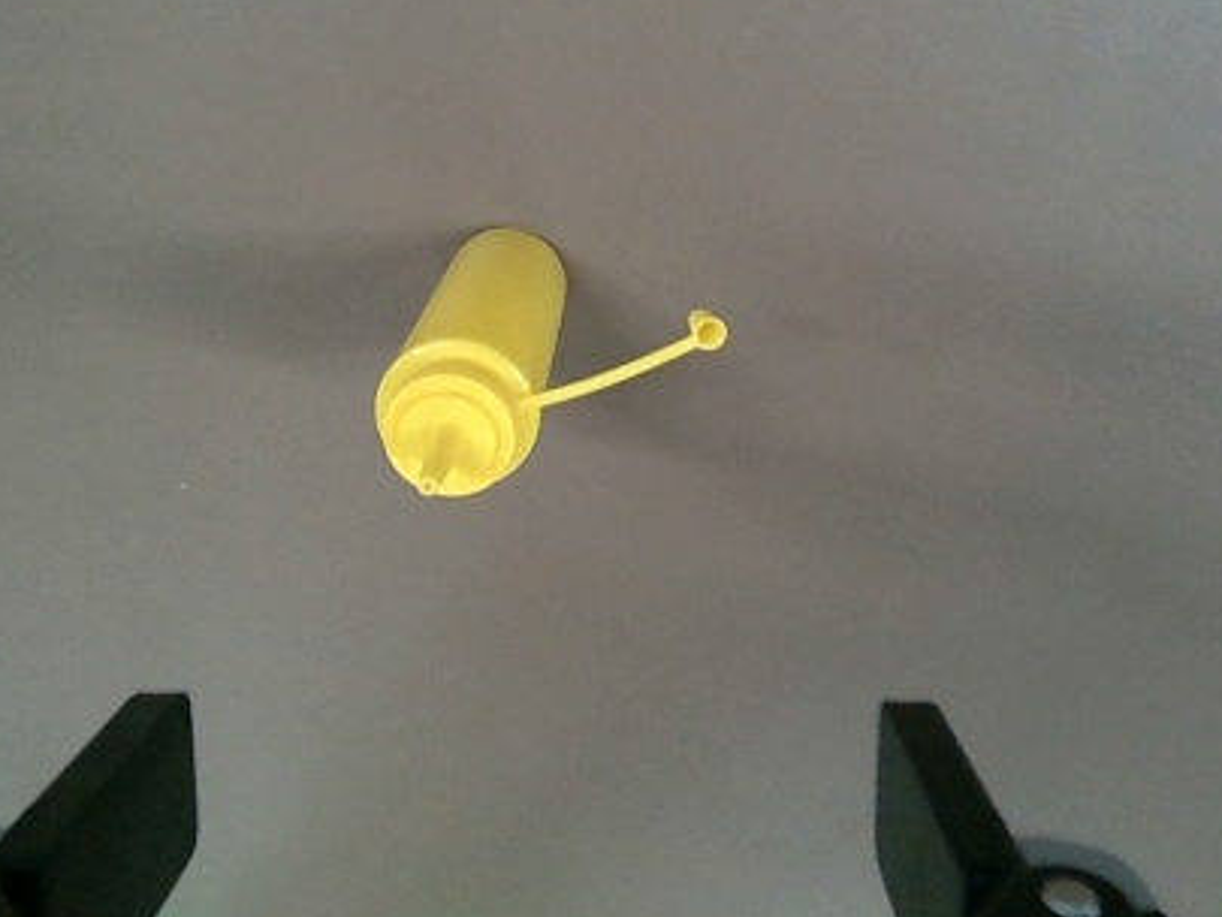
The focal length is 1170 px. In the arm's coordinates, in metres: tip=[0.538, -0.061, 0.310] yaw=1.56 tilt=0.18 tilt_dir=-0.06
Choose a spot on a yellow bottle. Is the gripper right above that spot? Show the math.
Yellow bottle: at (457, 405)
Where the gripper would land: (593, 226)
Gap right in the picture ≈ -0.035 m
Gap up in the picture ≈ -0.016 m
Picture right, in the arm's axes = (cos(yaw), sin(yaw)) = (cos(1.56), sin(1.56)) = (0.011, 1.000)
Picture up, in the arm's axes = (-sin(yaw), cos(yaw)) = (-1.000, 0.011)
Move = gap right · picture right + gap up · picture up = -0.035 · (0.011, 1.000) + (-0.016) · (-1.000, 0.011) = (0.016, -0.035) m
New position = tip + move = (0.538, -0.061) + (0.016, -0.035) = (0.554, -0.096) m
Length of the move = √(0.016² + (-0.035)²) = 0.038 m
Lined up (within 0.02 m)? 0.038 ≥ 0.02, so no
